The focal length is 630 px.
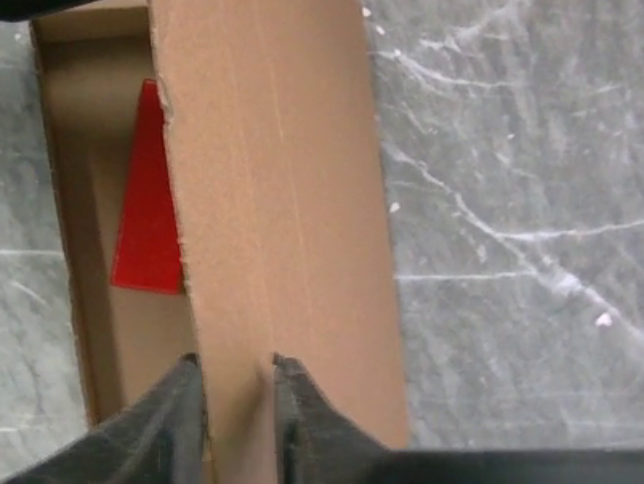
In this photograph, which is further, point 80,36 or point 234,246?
point 80,36

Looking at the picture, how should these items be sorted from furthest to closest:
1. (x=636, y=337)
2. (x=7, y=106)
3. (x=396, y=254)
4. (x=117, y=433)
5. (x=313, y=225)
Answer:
1. (x=636, y=337)
2. (x=396, y=254)
3. (x=7, y=106)
4. (x=313, y=225)
5. (x=117, y=433)

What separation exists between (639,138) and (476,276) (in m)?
0.127

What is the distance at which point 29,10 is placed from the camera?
0.542ft

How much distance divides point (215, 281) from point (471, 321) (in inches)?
8.49

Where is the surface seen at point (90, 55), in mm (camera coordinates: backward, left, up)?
(-266, 98, 79)

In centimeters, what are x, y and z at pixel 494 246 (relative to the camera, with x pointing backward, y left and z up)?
(-33.5, -8.8, -0.3)

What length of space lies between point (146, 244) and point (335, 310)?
0.294 feet

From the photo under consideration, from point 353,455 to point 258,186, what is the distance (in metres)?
0.101

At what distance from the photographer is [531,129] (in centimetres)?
34.3

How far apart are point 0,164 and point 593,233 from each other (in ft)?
0.984

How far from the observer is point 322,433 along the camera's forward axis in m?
0.094

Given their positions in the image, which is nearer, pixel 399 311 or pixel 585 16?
pixel 399 311

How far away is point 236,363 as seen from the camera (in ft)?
0.477

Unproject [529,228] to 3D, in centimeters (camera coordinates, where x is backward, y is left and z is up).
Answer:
(-34.2, -10.8, 0.6)

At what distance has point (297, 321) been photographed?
0.185m

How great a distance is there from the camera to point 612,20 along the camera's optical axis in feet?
1.184

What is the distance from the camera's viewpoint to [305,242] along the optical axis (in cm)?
20.2

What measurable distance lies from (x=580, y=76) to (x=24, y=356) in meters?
0.312

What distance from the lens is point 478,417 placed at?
0.331m

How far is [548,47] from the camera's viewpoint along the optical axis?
346 millimetres

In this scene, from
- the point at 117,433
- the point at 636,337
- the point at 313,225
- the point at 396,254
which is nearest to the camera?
the point at 117,433

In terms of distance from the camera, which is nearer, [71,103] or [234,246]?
[234,246]
